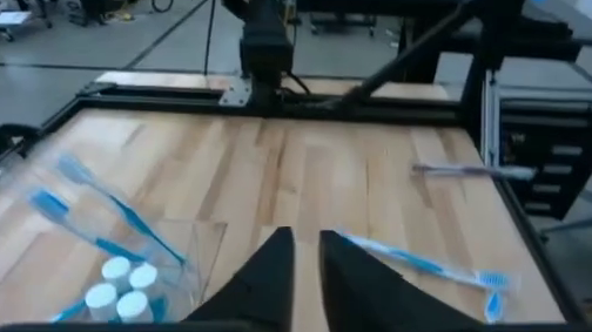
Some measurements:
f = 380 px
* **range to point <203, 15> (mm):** 4144
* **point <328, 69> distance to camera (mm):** 3000
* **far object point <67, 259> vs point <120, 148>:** point <120, 148>
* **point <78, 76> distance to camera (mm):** 2840
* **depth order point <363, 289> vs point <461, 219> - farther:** point <461, 219>
